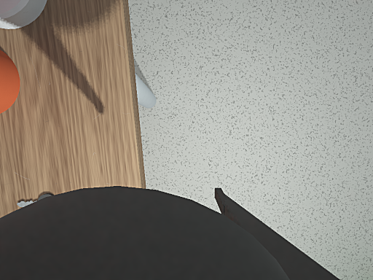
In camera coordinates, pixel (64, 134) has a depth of 8.2 inches.
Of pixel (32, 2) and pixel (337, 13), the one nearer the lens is pixel (32, 2).
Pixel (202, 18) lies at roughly 39.6 inches from the camera.
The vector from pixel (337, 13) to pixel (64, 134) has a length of 58.1 inches.
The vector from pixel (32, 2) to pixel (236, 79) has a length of 38.6 inches.
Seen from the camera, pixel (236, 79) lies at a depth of 40.7 inches.
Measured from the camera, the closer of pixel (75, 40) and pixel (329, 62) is pixel (75, 40).
